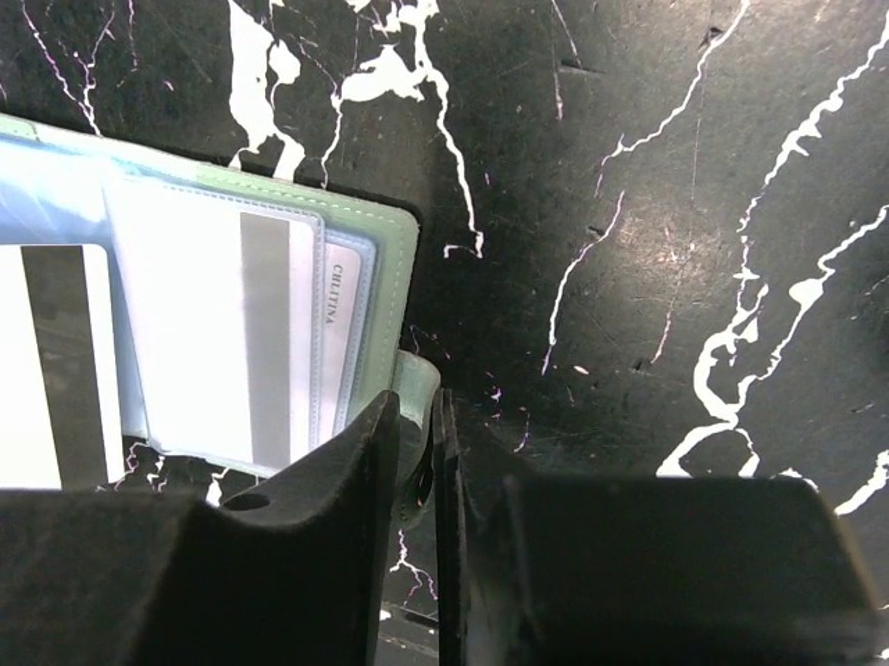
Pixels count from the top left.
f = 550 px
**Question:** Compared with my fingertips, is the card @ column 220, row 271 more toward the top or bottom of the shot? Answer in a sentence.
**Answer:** The card @ column 220, row 271 is nearer the top of the shot than the fingertips.

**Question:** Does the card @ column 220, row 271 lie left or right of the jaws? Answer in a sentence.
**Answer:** Relative to the end effector, the card @ column 220, row 271 falls on the left.

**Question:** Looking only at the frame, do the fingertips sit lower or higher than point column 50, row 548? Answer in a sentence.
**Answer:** In the frame, the fingertips appear higher than point column 50, row 548.

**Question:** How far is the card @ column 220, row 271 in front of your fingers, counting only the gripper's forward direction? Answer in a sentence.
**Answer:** The along-axis distance from the fingertips to the card @ column 220, row 271 works out to 25 millimeters.

